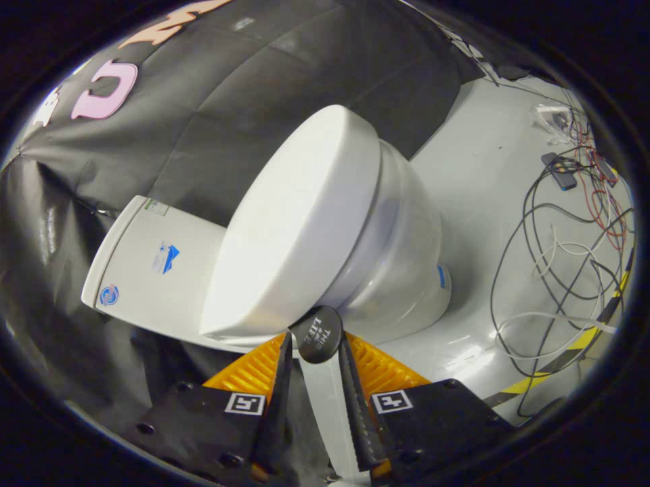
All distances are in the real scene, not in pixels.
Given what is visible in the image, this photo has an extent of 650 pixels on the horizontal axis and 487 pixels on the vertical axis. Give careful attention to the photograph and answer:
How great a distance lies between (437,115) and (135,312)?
0.89 m

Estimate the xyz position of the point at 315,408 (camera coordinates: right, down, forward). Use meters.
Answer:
(-0.025, 0.541, 0.465)

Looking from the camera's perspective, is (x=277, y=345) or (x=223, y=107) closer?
(x=277, y=345)

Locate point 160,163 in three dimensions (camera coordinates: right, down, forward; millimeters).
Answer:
(-447, -259, 444)

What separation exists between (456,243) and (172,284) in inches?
21.38

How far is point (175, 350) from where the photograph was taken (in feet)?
1.51

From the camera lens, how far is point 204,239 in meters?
0.47

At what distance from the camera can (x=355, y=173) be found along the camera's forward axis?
0.11 m

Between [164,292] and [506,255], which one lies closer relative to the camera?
[506,255]

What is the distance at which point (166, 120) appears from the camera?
36.1 centimetres

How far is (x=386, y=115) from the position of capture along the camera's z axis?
452mm

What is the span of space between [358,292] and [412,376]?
0.07 m

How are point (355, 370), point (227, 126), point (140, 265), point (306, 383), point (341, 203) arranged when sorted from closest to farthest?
point (355, 370) → point (341, 203) → point (140, 265) → point (227, 126) → point (306, 383)

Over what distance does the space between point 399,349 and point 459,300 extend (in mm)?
140

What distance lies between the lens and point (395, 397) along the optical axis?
0.06m

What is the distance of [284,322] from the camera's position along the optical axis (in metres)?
0.14

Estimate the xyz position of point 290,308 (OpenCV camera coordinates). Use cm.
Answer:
(-2.1, 4.5, 12.8)

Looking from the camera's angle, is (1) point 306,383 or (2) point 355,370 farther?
(1) point 306,383

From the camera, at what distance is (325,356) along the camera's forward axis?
112 millimetres

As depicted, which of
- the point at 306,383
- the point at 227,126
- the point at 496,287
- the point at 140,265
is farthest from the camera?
the point at 306,383

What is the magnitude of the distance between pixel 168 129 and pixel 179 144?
0.06 meters

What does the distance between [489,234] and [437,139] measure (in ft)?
1.15

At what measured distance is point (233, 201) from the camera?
22.96 inches
